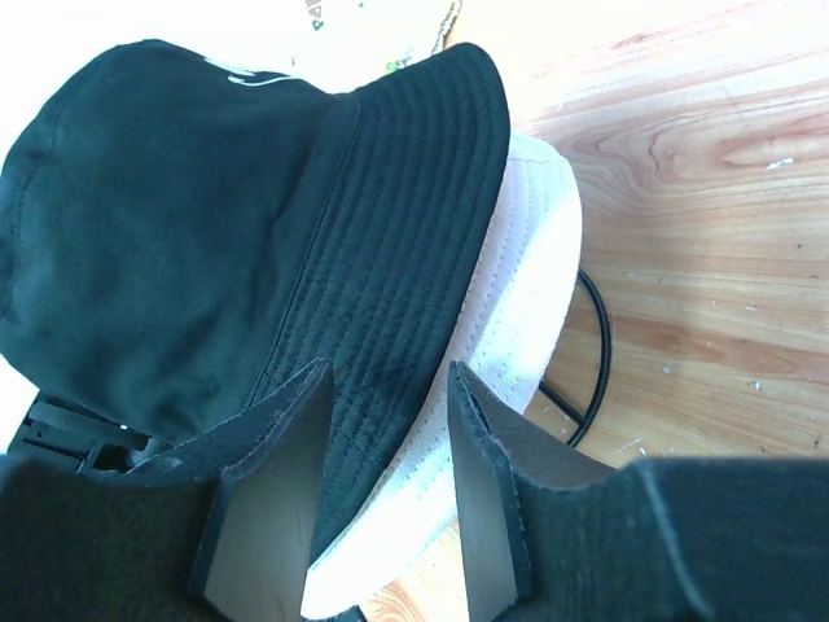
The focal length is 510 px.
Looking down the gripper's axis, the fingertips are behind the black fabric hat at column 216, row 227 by 5 cm.
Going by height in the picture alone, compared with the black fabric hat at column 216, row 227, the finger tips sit lower.
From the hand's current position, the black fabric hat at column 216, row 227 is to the left.
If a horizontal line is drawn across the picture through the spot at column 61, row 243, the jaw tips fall below it.
